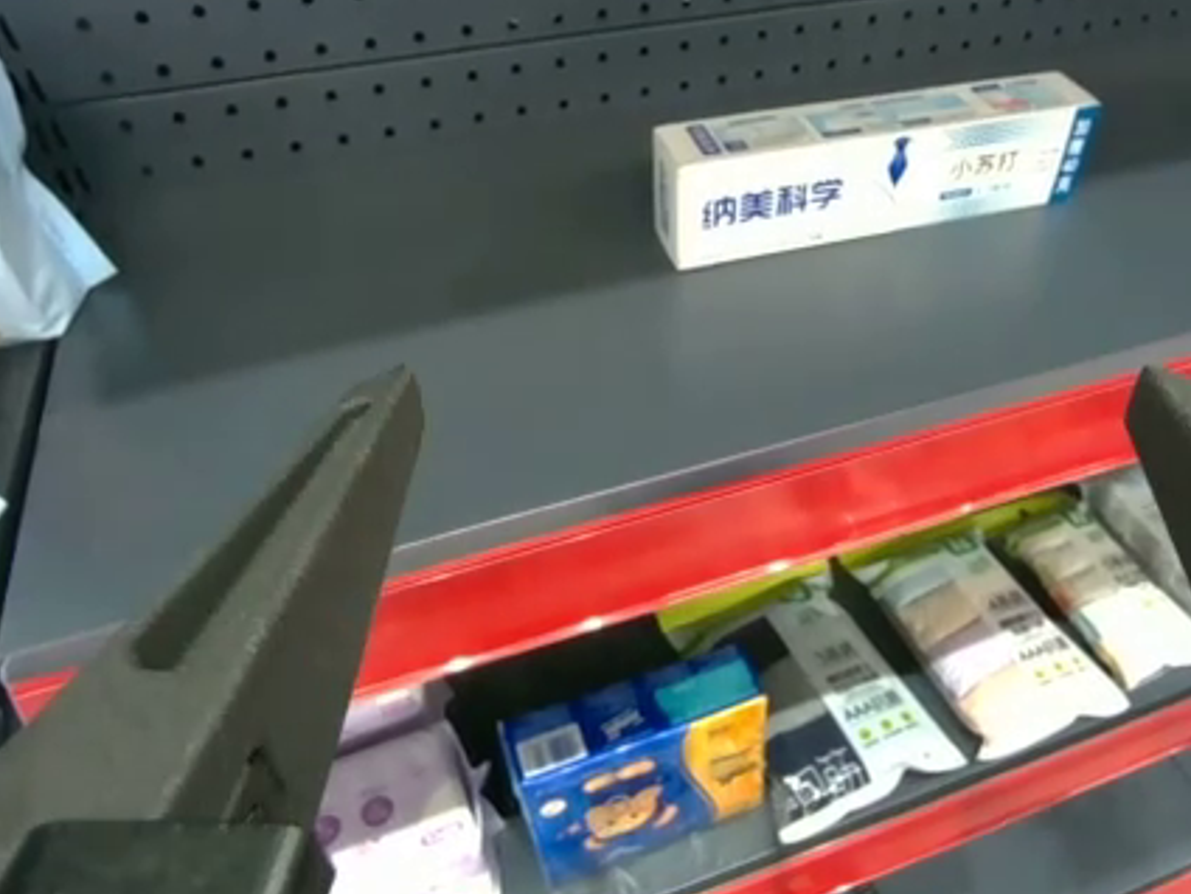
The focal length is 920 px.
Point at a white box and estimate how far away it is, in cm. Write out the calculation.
Pixel: (877, 167)
Edges: (867, 95), (887, 232)
Size in pixels = sqrt((887 - 867)**2 + (232 - 95)**2) = 138 px
Real size ~ 6.7 cm
Distance = focal length * real size / size in pixels = 920 * 6.7 / 138 = 44.7 cm
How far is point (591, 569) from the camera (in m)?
0.332
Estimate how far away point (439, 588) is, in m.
0.316
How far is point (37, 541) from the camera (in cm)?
32.4
